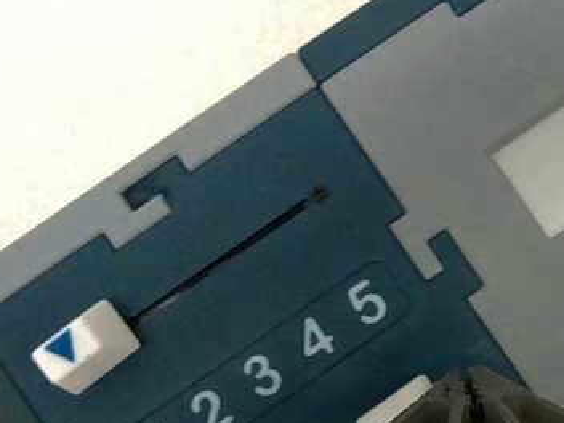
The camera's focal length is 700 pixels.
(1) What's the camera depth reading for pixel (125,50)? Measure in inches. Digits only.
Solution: 7.6
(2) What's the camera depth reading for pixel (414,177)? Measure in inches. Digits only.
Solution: 6.5
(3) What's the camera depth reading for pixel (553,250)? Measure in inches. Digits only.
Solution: 6.2
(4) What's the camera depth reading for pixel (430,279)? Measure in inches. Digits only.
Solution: 6.3
